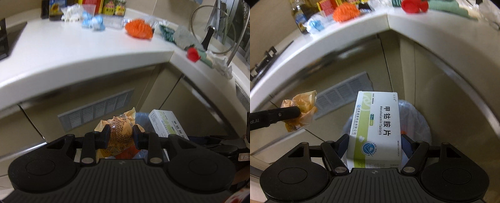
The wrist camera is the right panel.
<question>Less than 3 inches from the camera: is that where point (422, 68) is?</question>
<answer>No.</answer>
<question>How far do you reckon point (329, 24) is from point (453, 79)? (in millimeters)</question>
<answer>Best guess: 393 millimeters.</answer>
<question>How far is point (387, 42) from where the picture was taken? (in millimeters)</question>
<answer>Estimated at 256 millimeters.</answer>
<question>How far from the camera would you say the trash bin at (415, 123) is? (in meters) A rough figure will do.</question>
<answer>It's 0.32 meters away.</answer>
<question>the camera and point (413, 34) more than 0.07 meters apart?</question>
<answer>Yes.</answer>
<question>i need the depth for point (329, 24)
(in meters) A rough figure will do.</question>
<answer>About 0.30 meters from the camera.</answer>
